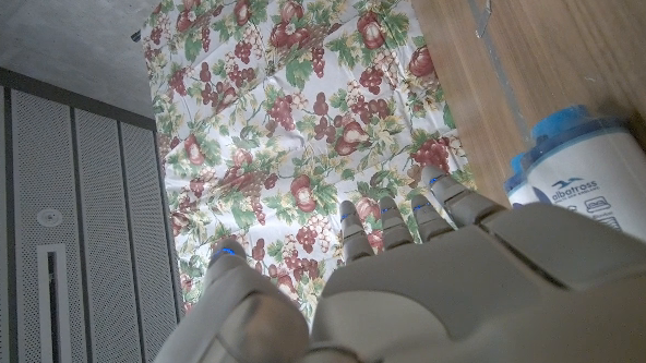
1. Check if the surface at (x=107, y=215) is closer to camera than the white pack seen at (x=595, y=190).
no
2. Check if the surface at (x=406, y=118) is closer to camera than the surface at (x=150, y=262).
yes
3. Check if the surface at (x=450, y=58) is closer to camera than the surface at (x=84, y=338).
yes
